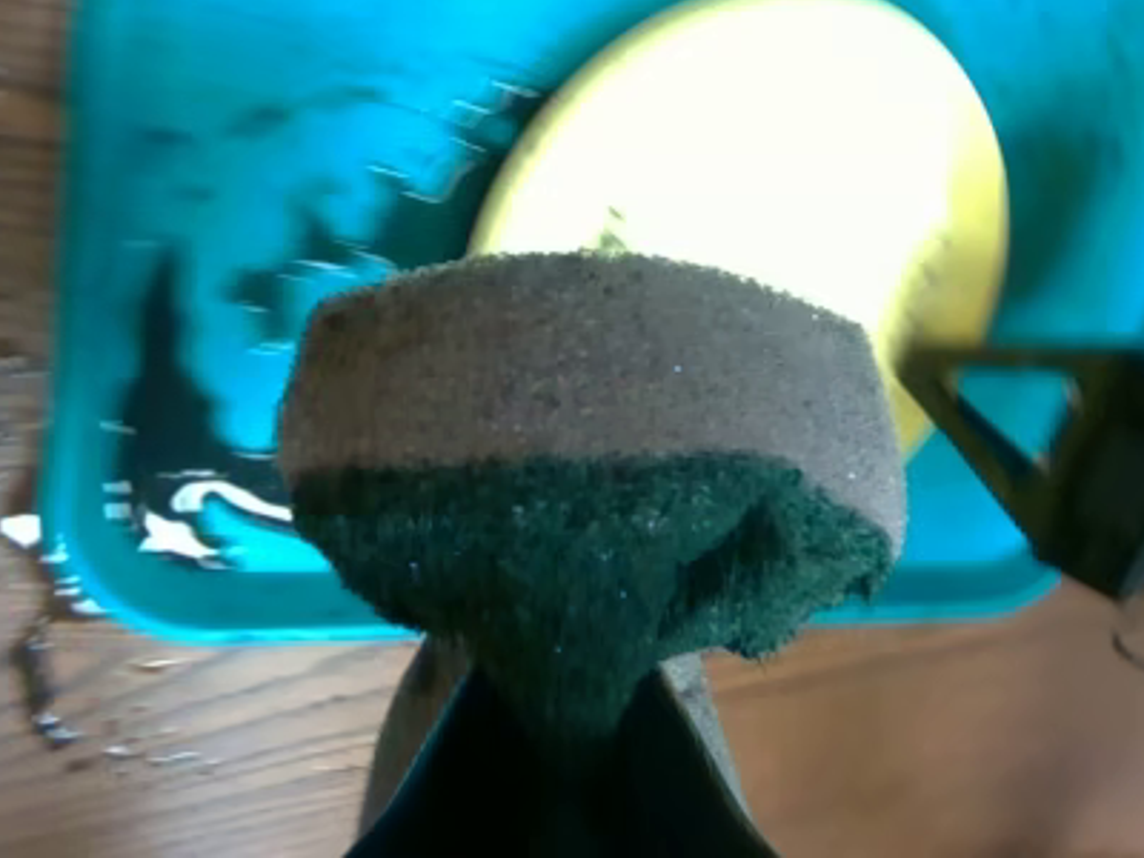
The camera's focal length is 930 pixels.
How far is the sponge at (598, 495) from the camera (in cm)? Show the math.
Physical size ~ 3.6 cm
Opposite edges: (539, 256), (643, 673)
Size in the image = sqrt((643 - 539)**2 + (673 - 256)**2) = 430 px
Depth = focal length * physical size / size in the image = 930 * 3.6 / 430 = 7.8 cm
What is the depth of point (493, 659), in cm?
7.6
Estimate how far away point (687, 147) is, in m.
0.27
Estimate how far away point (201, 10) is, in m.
0.21
